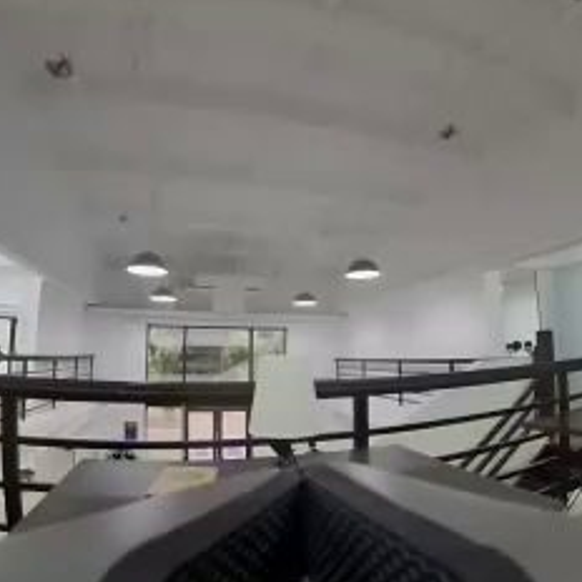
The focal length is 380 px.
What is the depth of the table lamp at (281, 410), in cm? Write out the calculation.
Physical size ≈ 13.3 cm
Edge pixels: (252, 410), (314, 410)
Apparent size = 314 - 252 = 62 px
Distance from the camera = focal length × physical size / apparent size = 380 × 13.3 / 62 = 81.5 cm
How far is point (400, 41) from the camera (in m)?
2.627
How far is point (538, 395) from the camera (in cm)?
366.2
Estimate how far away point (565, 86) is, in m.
2.875
